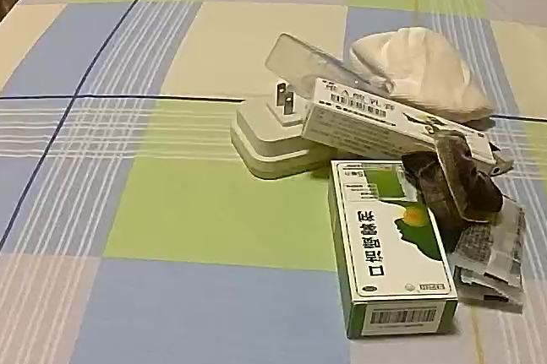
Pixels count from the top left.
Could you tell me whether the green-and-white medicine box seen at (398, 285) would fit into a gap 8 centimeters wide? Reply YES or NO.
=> YES
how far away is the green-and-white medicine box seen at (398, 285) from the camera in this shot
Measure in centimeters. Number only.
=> 32.5
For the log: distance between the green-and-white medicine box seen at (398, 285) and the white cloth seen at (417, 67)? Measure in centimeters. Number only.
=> 20.9
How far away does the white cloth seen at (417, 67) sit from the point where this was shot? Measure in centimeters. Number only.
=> 45.7
